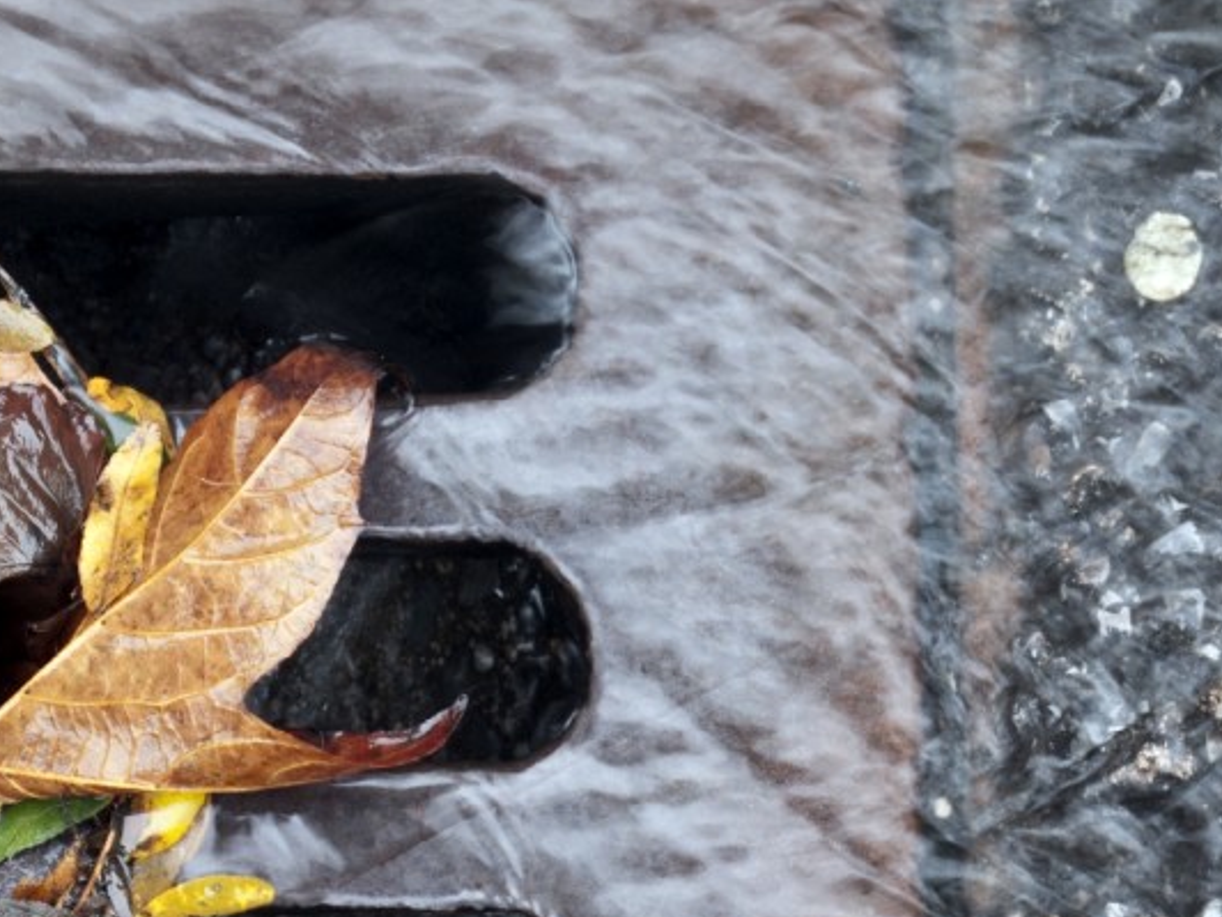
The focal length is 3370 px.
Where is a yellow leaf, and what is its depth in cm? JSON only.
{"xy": [120, 518], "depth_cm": 51.1}
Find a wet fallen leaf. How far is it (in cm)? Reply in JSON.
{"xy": [207, 614], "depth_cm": 50.5}
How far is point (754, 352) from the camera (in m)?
0.51
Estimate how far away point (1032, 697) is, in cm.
52.0
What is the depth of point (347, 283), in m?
0.58
